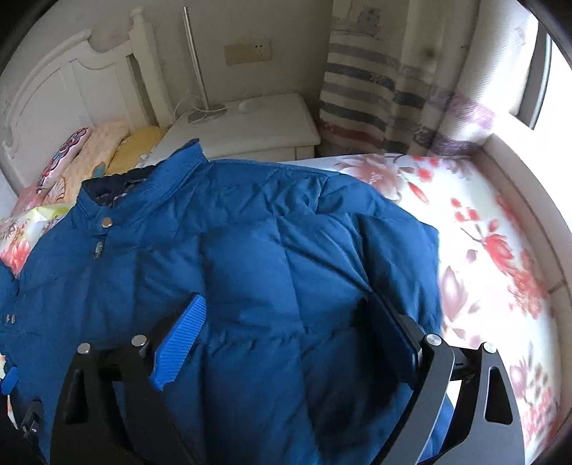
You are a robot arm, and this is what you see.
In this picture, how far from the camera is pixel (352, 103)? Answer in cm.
49.1 centimeters
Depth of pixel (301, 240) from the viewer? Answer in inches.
4.7 inches
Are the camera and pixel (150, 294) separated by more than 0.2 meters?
no
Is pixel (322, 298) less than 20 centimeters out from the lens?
yes
